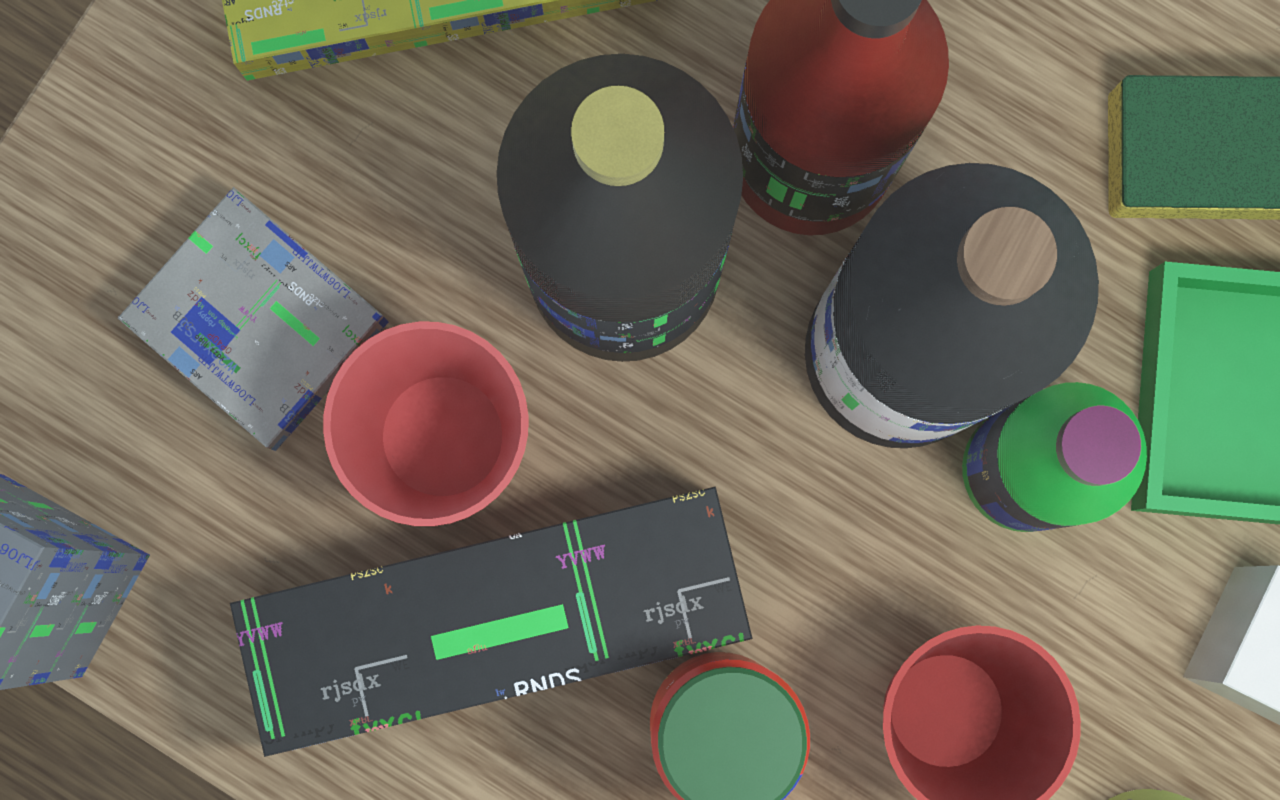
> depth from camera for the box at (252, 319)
roughly 102.8cm
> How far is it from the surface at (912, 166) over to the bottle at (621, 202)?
roughly 31.7cm
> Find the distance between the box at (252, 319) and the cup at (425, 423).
roughly 9.0cm
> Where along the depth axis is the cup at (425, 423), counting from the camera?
roughly 104.8cm
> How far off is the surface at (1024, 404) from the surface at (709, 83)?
roughly 23.4cm
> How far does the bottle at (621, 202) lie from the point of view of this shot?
roughly 77.6cm
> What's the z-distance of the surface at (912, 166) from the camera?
roughly 106.1cm
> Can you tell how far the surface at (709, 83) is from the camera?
roughly 106.5cm
